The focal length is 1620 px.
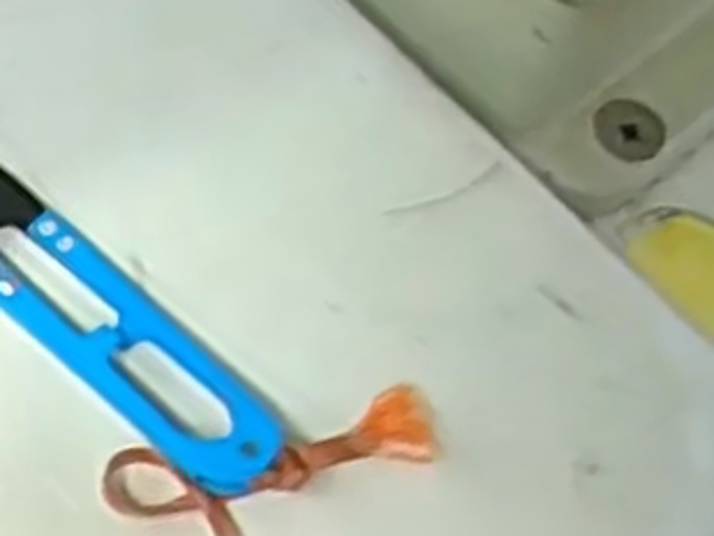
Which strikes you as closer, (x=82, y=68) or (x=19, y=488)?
(x=19, y=488)

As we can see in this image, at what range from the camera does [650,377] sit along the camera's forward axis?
12.37 inches

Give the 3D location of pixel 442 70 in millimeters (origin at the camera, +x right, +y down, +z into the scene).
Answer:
(18, -42, 344)

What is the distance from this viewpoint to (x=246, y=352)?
31.0 centimetres

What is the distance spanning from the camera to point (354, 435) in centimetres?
30.3

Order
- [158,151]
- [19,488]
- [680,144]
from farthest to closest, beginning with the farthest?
[680,144] > [158,151] > [19,488]

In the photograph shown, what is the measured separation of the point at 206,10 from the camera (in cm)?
33.6

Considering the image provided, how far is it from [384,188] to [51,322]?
0.07 meters

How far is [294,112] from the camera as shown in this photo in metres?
0.33

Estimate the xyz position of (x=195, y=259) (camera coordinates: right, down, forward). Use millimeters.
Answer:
(-32, -2, 317)

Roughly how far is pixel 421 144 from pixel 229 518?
0.09m

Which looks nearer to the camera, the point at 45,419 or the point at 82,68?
the point at 45,419

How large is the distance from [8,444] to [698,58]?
177mm

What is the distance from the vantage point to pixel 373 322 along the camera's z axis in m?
0.31

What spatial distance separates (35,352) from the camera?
0.994 feet

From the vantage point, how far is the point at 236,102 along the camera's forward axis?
0.33 m

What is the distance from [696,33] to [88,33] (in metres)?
0.14

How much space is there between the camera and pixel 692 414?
0.31 metres

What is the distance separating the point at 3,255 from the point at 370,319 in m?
0.07

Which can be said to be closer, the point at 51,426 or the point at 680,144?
the point at 51,426

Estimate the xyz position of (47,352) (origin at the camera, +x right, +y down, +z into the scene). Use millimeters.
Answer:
(-58, 16, 303)

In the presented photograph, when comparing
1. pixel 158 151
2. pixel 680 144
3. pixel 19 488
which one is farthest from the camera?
pixel 680 144

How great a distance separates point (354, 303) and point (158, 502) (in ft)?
0.18
